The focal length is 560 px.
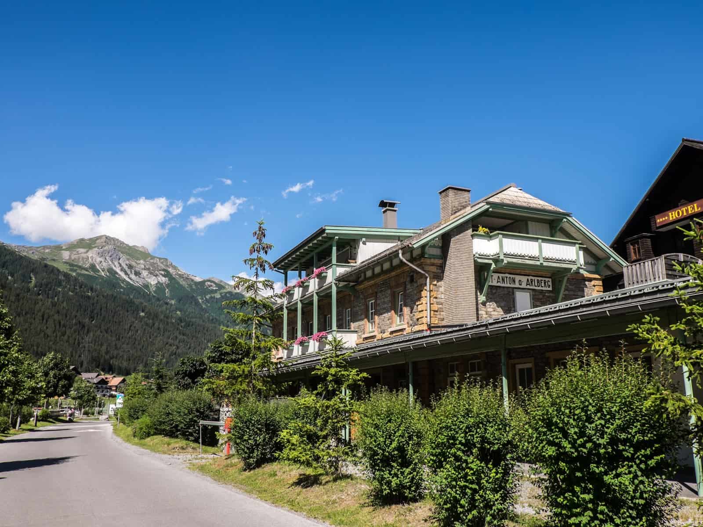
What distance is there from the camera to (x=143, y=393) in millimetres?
52658

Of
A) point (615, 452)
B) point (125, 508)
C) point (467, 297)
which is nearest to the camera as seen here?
point (615, 452)

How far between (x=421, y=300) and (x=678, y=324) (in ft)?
53.5

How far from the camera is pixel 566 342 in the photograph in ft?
52.4

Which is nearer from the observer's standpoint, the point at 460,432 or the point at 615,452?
the point at 615,452

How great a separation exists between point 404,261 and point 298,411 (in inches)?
343

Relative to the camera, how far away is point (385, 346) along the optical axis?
17664mm

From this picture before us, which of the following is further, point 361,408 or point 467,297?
point 467,297

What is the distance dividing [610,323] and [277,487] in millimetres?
8814

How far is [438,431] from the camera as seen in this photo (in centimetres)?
889

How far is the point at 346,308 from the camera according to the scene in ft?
93.2

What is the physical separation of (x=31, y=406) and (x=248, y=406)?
5023 centimetres

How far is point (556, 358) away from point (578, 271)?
9.75m

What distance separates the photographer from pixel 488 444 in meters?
8.26

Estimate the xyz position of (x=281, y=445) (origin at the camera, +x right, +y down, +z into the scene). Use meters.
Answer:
(-2.06, 5.40, 16.80)

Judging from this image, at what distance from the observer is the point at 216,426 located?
27.8 meters

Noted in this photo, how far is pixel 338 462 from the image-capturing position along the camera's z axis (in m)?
13.6

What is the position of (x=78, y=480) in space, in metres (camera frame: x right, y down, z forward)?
(-7.83, 6.24, 16.40)

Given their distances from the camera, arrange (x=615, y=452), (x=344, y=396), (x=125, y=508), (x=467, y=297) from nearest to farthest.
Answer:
(x=615, y=452)
(x=125, y=508)
(x=344, y=396)
(x=467, y=297)

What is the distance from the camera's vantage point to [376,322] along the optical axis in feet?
82.7

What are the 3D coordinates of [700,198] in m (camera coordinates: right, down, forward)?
(15.07, -2.80, 23.93)

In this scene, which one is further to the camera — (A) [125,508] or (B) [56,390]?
(B) [56,390]

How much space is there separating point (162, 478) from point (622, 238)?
24141 millimetres
